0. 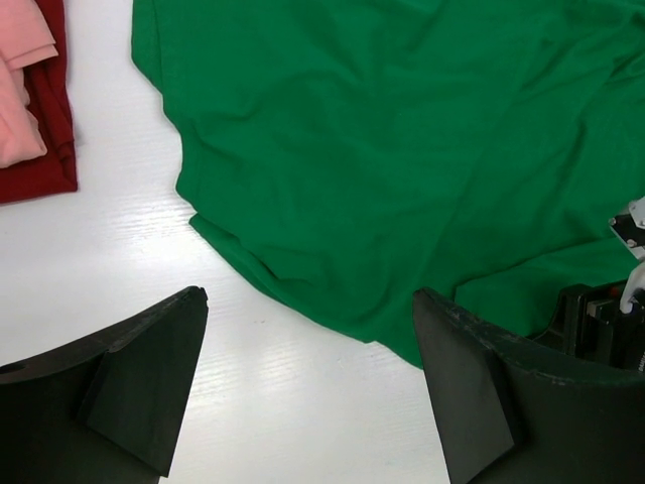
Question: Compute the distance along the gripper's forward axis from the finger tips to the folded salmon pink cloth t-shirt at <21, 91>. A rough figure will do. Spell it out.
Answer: twenty-one centimetres

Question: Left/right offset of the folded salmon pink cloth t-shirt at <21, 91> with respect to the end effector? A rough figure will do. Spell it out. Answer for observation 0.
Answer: twenty-three centimetres to the left

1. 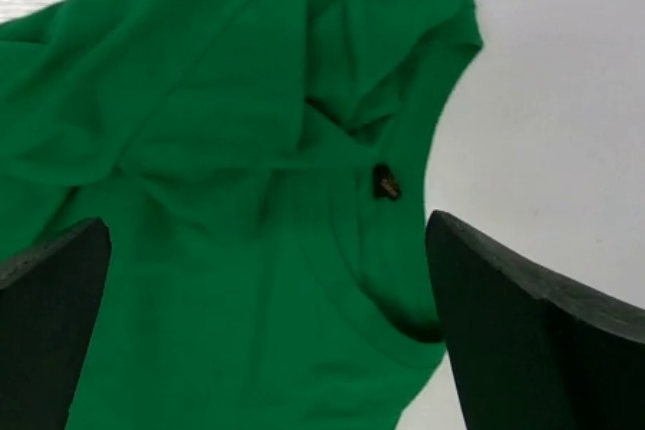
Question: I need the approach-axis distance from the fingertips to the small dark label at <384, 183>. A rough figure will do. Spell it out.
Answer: nine centimetres

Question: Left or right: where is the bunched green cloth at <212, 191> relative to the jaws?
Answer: left

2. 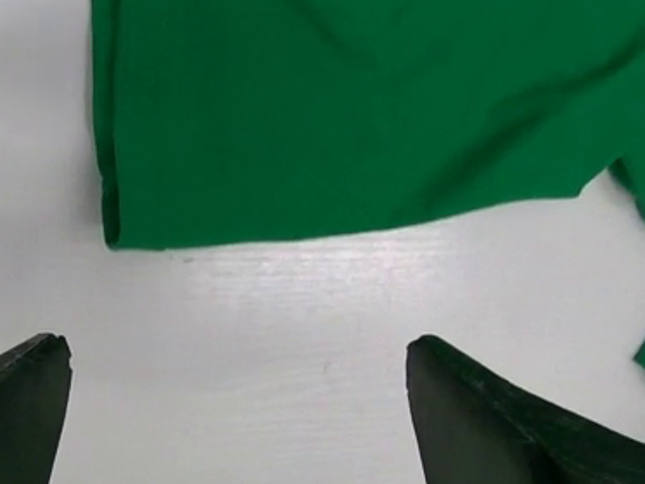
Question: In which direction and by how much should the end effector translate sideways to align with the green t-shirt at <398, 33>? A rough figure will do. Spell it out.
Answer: six centimetres to the right

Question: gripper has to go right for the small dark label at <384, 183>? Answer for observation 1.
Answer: yep

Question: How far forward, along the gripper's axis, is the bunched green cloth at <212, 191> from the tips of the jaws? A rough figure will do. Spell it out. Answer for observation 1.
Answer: nine centimetres

